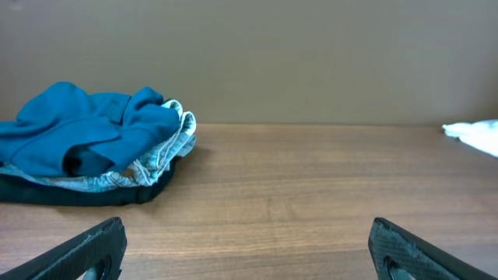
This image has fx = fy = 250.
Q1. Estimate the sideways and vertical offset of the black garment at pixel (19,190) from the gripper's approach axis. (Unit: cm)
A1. Left by 31.9 centimetres, down by 14.4 centimetres.

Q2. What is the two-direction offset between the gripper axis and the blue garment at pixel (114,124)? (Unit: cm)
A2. Left by 20.1 centimetres, down by 7.1 centimetres.

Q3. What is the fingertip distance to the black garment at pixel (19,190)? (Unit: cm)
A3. Approx. 40.8 centimetres.

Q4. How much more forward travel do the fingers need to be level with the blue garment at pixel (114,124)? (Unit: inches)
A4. Approx. 10.9 inches.

